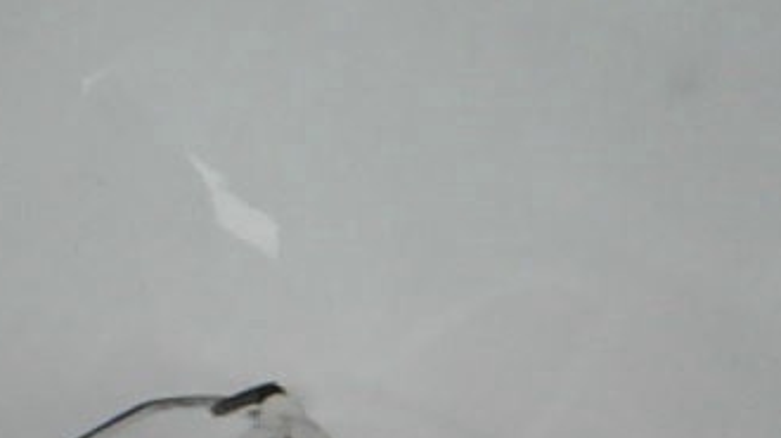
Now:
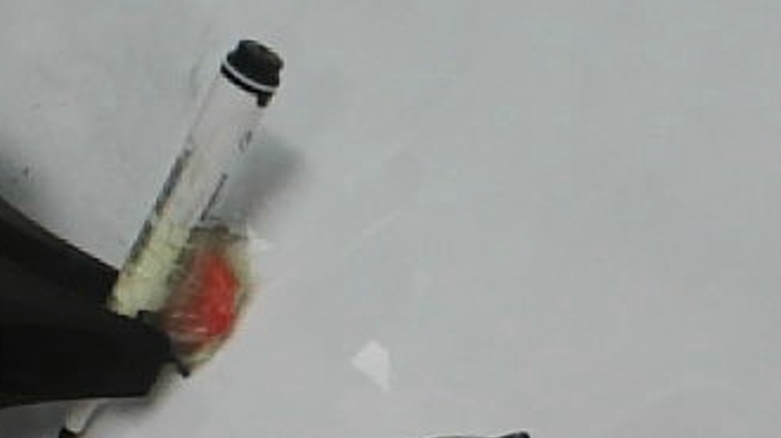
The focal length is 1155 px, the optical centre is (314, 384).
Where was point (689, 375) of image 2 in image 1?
[504, 275]
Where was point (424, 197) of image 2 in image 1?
[90, 26]
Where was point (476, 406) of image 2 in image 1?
[199, 348]
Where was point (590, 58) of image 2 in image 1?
out of view
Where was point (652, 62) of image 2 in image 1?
out of view
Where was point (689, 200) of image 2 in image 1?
out of view
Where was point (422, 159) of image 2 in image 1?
out of view
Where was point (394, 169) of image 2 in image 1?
out of view
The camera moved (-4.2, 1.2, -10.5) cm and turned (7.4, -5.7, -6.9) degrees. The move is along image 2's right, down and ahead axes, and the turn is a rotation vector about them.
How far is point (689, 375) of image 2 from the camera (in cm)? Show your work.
In image 1: (504, 275)
Lens distortion: small
Corrected for the turn = (504, 275) rotated by (-7.4, 5.7, 6.9) degrees = (627, 455)
Disparity in y = 455 - 375 = 80 px
Pixels from centre = 455 - 384 = 71 px
Depth = (focal length * move down - pixels from centre * move ahead) / disparity = (1155 * 1.2 - 71 * (-10.5)) / 80 = (1386 - (-745.5)) / 80 = 2131.5 / 80 = 26.6 cm
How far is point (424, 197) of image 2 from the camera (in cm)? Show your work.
In image 1: (90, 26)
Lens distortion: small
Corrected for the turn = (90, 26) rotated by (-7.4, 5.7, 6.9) degrees = (246, 171)
Disparity in x = 246 - 424 = -178 px
Pixels from centre = 246 - 314 = -68 px
Depth = (focal length * move right - pixels from centre * move ahead) / disparity = (1155 * (-4.2) - (-68) * (-10.5)) / (-178) = (-4851 - 714) / (-178) = -5565 / (-178) = 31.3 cm
